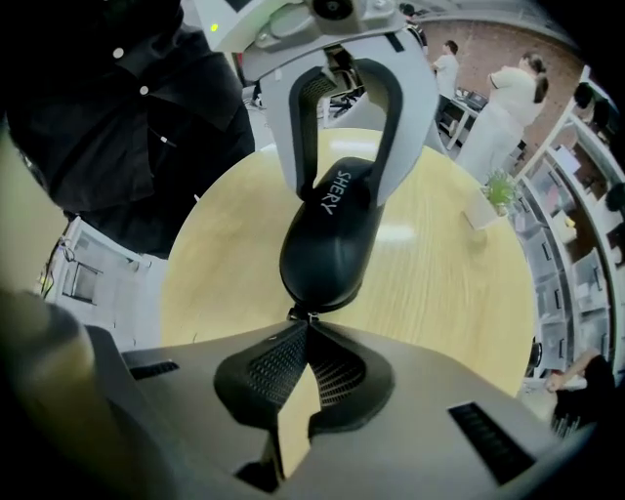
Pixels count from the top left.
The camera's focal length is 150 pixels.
Measured from the camera, is point (353, 305) farther than point (409, 137)?
Yes

distance from camera to point (413, 298)? Tell me briefly.
It's roughly 12.9 cm from the lens.

camera to point (334, 256) distance pls
Tell me briefly.
Its depth is about 9.3 cm.

What's the distance to point (332, 319) from the camera position? Tell me briefly.
I'd say 12.9 cm.

